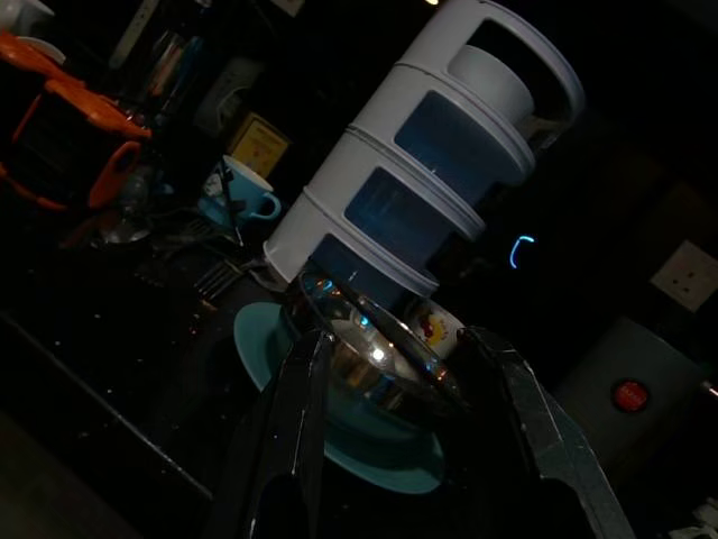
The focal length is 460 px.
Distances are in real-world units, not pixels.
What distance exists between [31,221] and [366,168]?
0.356 m

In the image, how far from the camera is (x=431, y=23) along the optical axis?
58.2 centimetres

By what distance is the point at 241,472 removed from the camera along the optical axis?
6.8 cm

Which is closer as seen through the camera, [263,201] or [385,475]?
[385,475]

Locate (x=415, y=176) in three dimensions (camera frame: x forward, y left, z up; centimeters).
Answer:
(56.3, -6.4, 11.3)

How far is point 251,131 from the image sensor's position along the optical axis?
690 millimetres

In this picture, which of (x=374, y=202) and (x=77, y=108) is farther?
(x=374, y=202)

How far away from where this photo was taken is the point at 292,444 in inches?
2.78

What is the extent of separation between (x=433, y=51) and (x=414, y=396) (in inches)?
17.23

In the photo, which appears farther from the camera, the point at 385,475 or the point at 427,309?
the point at 427,309

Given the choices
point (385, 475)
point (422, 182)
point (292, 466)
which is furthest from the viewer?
point (422, 182)

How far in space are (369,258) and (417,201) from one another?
4.08 inches

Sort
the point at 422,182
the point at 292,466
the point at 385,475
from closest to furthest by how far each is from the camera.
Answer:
1. the point at 292,466
2. the point at 385,475
3. the point at 422,182

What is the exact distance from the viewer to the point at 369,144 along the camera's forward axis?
572mm

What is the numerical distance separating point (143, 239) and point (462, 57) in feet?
1.390

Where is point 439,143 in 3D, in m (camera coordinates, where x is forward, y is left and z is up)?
(0.582, -0.096, 0.160)

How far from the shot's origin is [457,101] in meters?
0.540

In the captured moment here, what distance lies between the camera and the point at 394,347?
0.374 meters

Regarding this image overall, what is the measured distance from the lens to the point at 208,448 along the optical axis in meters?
0.254

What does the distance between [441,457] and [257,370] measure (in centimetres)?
18.8

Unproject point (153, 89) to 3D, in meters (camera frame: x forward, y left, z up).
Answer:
(0.571, 0.266, 0.226)

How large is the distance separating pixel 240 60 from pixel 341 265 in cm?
31.3

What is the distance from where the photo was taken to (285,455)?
0.069 meters
